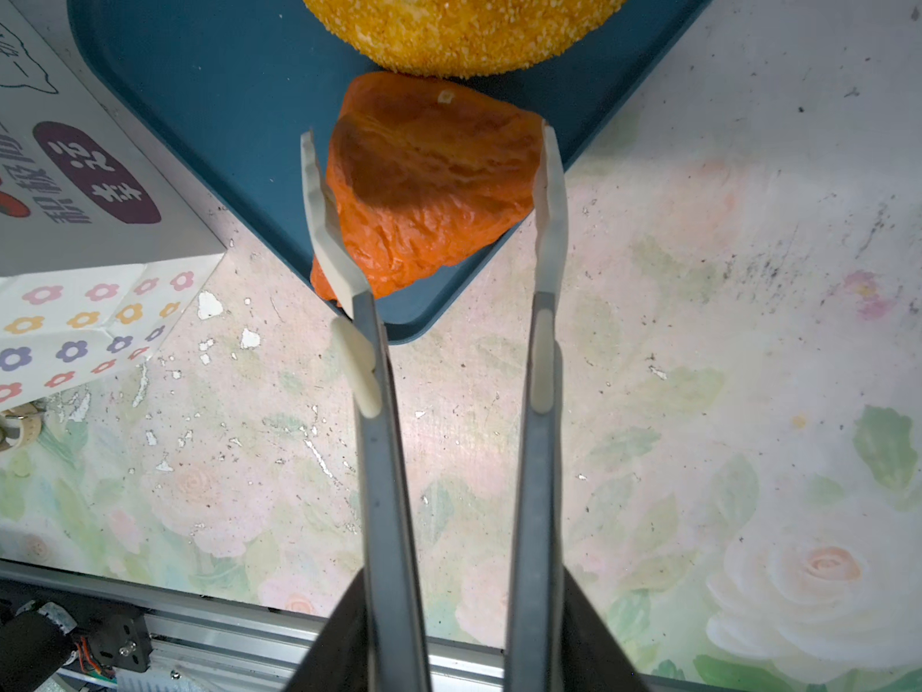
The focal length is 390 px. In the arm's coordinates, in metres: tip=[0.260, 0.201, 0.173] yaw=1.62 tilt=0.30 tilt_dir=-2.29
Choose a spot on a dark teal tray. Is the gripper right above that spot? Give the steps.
Dark teal tray: at (230, 75)
Spot straight below the gripper: (507, 378)
Error right in the image ≈ -0.162 m
Error up in the image ≈ 0.163 m
Image right, in the arm's axes = (cos(yaw), sin(yaw)) = (cos(1.62), sin(1.62)) = (-0.049, 0.999)
Image up, in the arm's axes = (-sin(yaw), cos(yaw)) = (-0.999, -0.049)
Move = error right · image right + error up · image up = -0.162 · (-0.049, 0.999) + 0.163 · (-0.999, -0.049) = (-0.155, -0.170) m
New position = tip + move = (0.260, 0.201) + (-0.155, -0.170) = (0.105, 0.031) m
Length of the move = √((-0.155)² + (-0.170)²) = 0.230 m
Lined up (within 0.02 m)? 0.230 ≥ 0.02, so no
